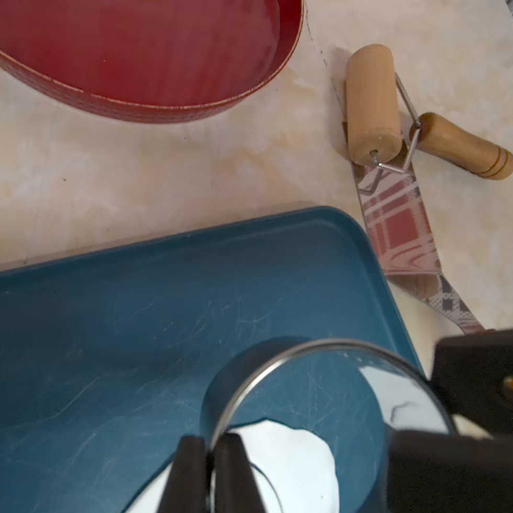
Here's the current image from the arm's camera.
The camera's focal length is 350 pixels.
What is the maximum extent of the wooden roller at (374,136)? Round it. 10 centimetres
